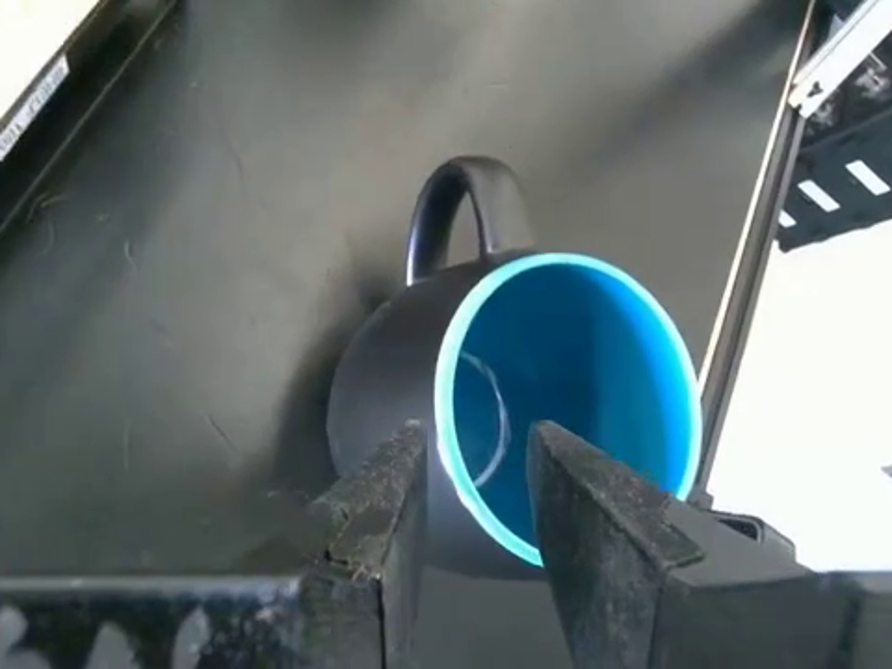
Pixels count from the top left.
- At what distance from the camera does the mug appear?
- approx. 22.6 centimeters
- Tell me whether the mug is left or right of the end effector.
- right
